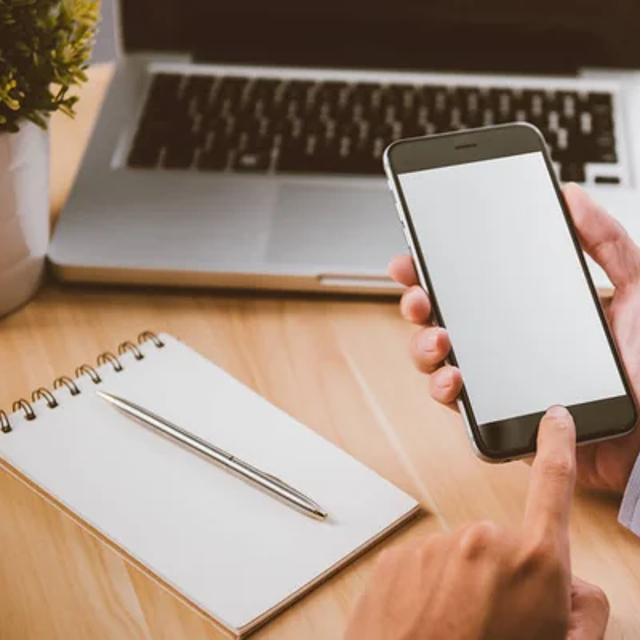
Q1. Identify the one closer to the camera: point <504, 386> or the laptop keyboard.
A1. point <504, 386>

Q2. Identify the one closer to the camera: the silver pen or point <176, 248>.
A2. silver pen

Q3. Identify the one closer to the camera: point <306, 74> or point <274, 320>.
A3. point <274, 320>

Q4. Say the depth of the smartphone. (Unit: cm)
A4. 69.7

